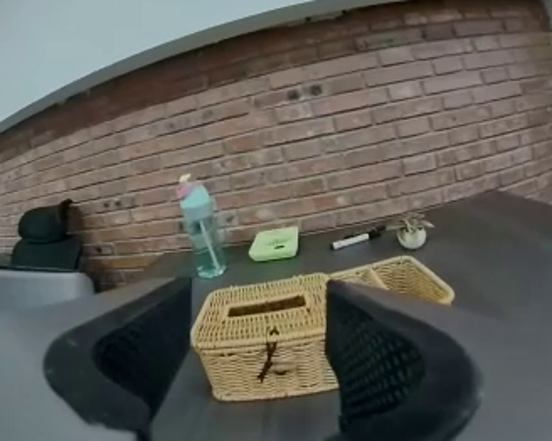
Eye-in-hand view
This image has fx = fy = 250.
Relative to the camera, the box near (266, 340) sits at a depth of 27.3 centimetres.
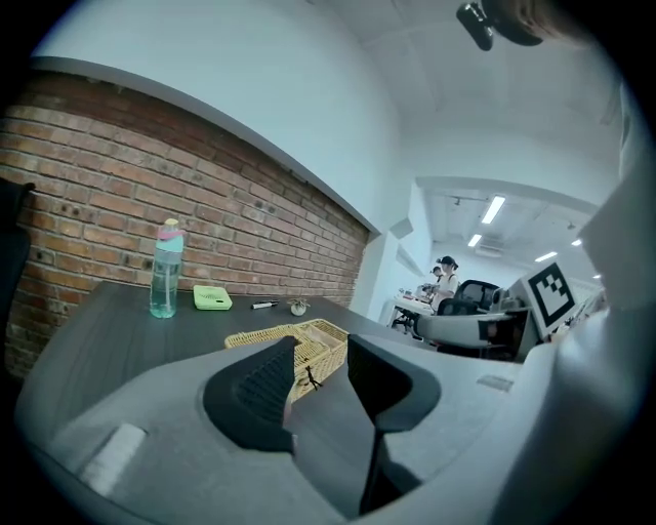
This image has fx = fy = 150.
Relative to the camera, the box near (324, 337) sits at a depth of 36.6 centimetres.
